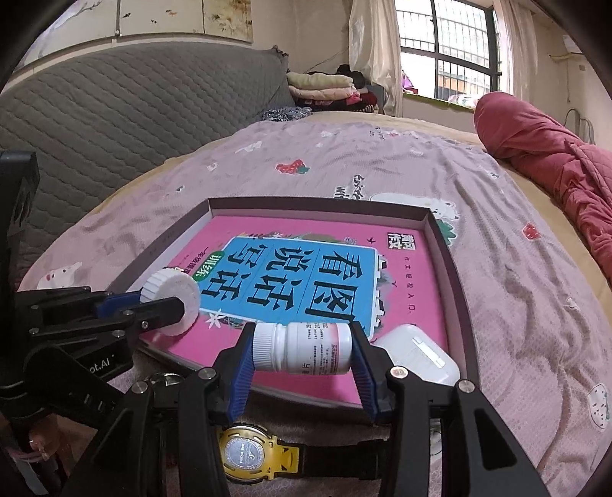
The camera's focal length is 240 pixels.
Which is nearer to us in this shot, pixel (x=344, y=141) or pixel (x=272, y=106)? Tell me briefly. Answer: Closer: pixel (x=344, y=141)
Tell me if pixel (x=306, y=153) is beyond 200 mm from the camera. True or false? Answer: true
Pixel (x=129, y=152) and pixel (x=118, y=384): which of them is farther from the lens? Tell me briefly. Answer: pixel (x=129, y=152)
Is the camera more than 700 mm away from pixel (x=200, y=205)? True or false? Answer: false
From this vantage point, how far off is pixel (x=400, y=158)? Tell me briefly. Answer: Roughly 471 mm.
